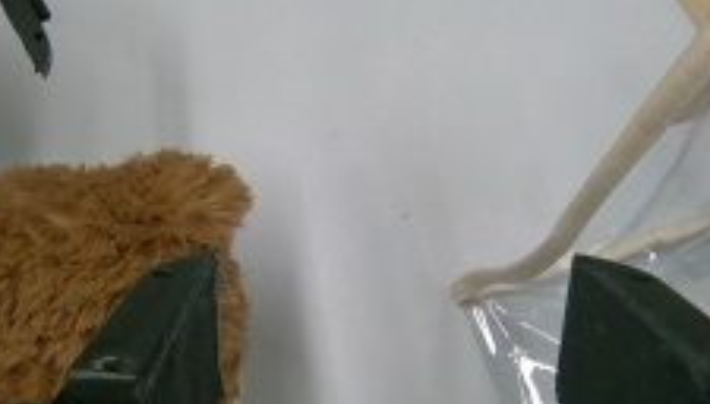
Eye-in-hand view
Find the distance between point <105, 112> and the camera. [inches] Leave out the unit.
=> 15.7
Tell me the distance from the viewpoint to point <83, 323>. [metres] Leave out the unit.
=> 0.199
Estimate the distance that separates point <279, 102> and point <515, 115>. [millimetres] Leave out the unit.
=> 139
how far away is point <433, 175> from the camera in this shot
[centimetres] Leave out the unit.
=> 38.3
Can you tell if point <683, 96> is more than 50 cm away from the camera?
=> No.
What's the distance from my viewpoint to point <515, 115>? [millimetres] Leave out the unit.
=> 412
